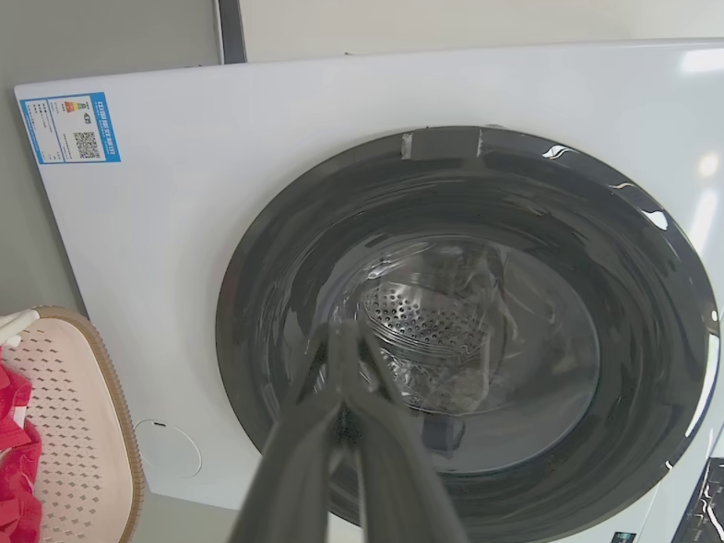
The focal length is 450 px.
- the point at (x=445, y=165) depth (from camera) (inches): 16
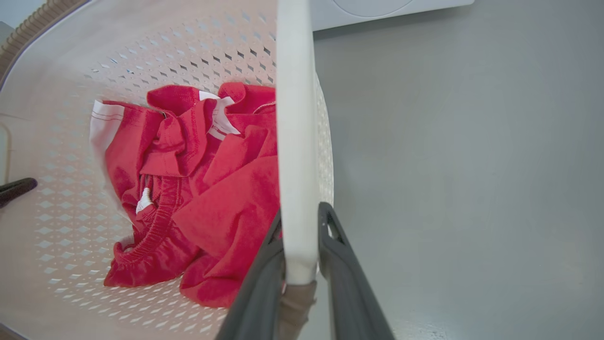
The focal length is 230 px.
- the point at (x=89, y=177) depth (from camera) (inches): 9
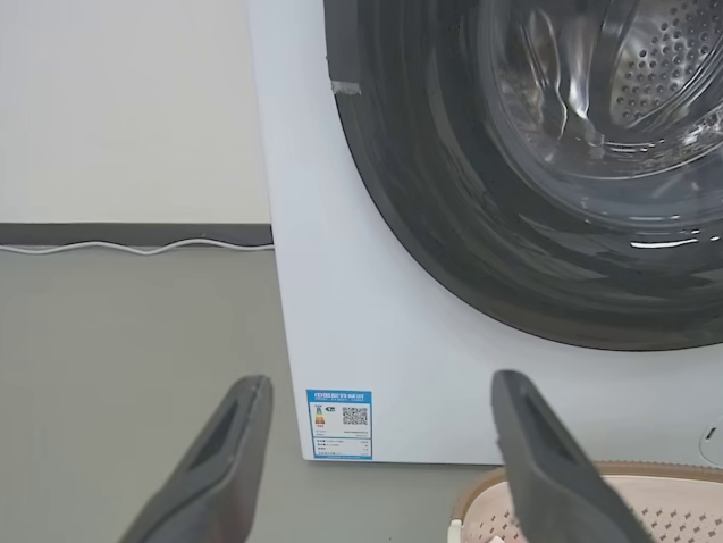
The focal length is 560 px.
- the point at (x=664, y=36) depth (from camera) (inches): 17
